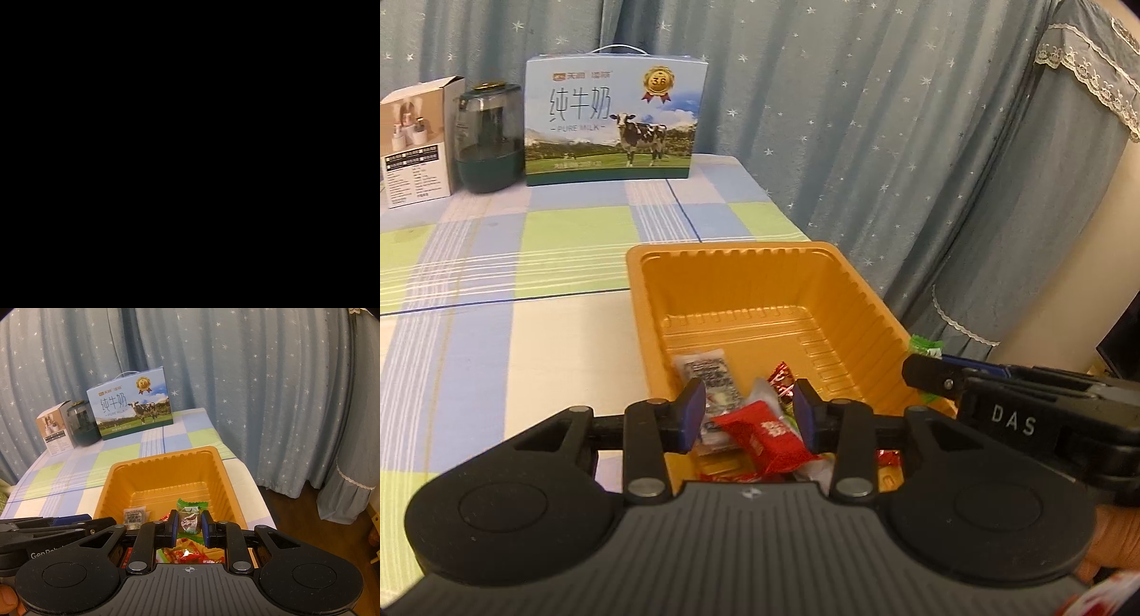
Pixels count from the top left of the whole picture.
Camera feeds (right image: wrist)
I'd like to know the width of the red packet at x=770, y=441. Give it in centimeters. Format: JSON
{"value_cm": 3.1}
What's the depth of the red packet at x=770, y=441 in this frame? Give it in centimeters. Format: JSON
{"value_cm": 20.4}
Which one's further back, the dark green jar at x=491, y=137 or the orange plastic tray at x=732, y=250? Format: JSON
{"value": "dark green jar"}
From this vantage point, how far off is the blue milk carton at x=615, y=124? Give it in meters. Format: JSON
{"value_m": 0.461}
